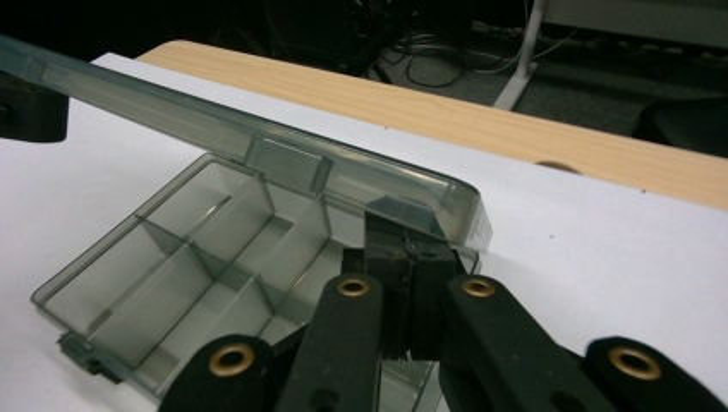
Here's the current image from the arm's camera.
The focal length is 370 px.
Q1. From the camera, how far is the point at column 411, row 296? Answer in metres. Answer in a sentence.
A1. The point at column 411, row 296 lies at roughly 0.074 metres from the camera.

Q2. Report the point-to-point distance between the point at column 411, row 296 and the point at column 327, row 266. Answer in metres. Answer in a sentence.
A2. The point at column 411, row 296 and the point at column 327, row 266 sit about 0.168 metres from each other.

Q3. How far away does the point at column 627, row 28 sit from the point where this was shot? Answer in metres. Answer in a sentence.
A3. The point at column 627, row 28 has a depth from the camera of 1.257 metres.

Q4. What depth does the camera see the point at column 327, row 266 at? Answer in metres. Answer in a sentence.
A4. From the lens, the point at column 327, row 266 is about 0.237 metres away.

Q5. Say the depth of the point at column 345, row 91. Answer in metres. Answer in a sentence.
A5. The depth of the point at column 345, row 91 is 0.418 metres.

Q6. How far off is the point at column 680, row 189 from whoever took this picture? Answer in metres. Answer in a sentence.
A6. From the viewpoint of this photo, the point at column 680, row 189 is 0.293 metres away.

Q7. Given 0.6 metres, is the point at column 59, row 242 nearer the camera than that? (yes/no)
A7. yes

